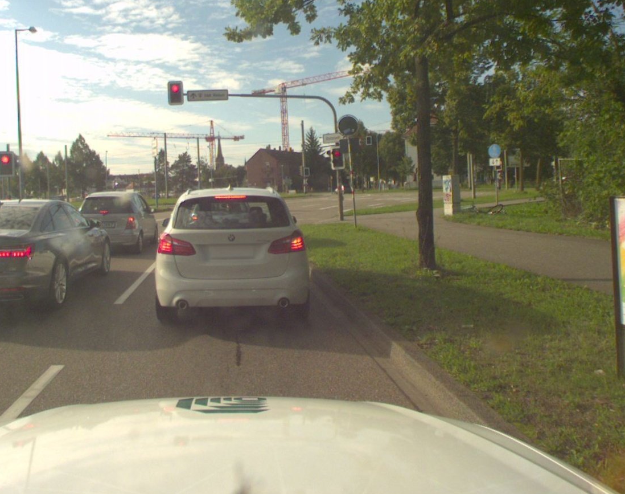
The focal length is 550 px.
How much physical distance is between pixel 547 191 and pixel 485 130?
13456mm

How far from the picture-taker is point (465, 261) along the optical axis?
9.83 metres

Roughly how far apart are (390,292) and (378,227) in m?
11.3

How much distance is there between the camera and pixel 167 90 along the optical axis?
22.1 m

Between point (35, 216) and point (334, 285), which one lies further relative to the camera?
point (334, 285)

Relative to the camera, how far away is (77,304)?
7162 mm

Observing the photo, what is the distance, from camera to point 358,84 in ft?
31.8

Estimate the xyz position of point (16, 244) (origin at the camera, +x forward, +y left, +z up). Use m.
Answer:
(6.03, 3.50, 0.01)

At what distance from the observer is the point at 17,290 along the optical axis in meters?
5.97

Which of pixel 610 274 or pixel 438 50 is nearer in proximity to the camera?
pixel 610 274

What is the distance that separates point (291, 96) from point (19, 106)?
13343mm

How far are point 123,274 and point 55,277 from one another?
10.3ft

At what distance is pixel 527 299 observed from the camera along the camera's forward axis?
6.93m

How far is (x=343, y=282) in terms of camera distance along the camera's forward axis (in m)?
8.08

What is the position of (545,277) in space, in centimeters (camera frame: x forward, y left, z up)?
(812, -298, -36)

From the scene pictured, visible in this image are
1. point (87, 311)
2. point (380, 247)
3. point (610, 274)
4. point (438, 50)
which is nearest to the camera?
point (610, 274)

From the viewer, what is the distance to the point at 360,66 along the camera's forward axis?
10289mm

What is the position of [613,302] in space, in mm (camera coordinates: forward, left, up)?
(4213, -1959, -337)

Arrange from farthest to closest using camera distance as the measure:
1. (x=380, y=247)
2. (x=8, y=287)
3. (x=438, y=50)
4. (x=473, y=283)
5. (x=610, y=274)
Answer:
1. (x=380, y=247)
2. (x=438, y=50)
3. (x=473, y=283)
4. (x=8, y=287)
5. (x=610, y=274)

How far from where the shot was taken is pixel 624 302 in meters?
4.20

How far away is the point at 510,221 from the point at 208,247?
12845 mm

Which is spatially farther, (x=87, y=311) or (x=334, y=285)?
(x=334, y=285)

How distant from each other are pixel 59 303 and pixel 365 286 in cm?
404
